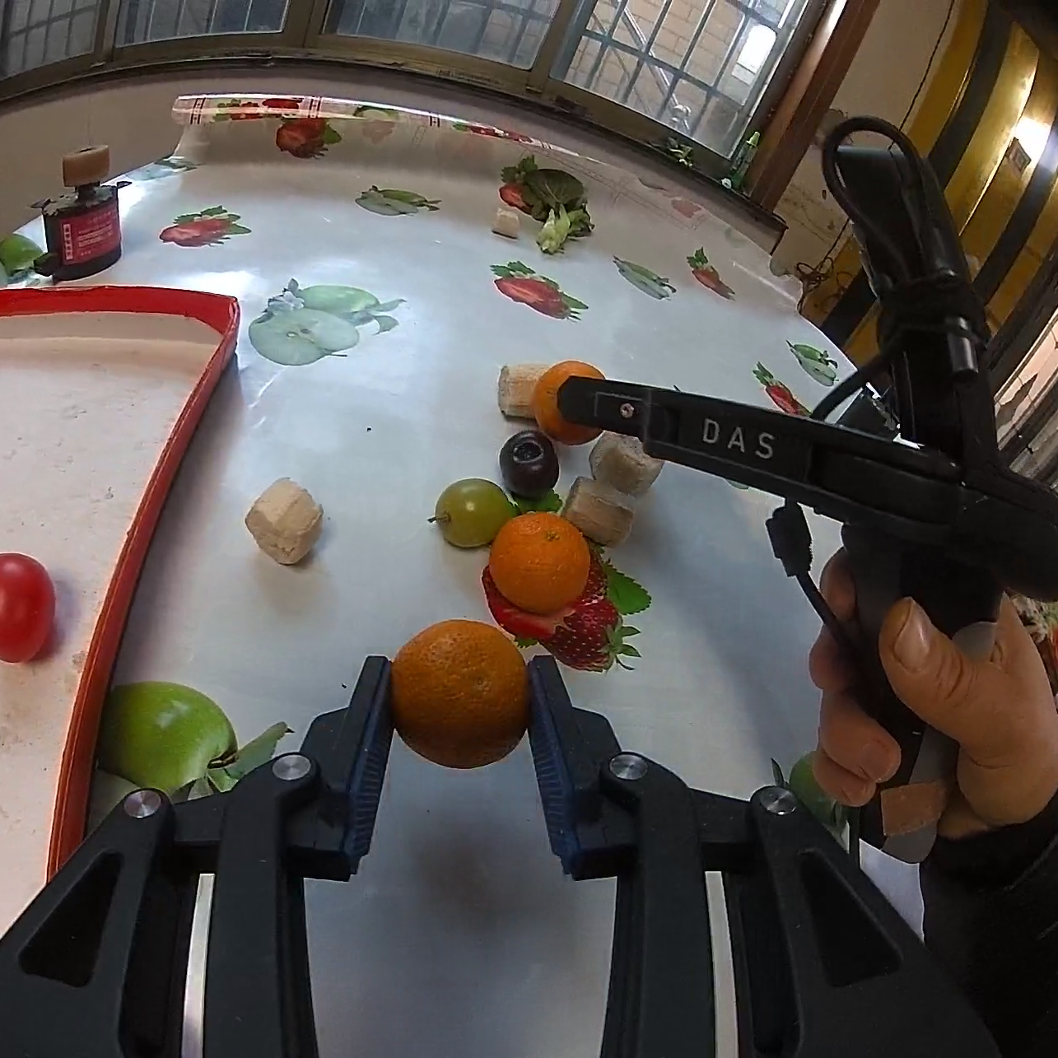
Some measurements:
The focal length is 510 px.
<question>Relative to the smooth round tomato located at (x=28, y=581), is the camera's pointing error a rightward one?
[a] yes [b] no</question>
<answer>[a]</answer>
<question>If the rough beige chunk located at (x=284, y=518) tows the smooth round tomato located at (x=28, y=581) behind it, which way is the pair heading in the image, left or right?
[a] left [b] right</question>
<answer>[b]</answer>
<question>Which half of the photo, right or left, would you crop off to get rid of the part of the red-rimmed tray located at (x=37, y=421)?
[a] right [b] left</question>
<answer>[b]</answer>
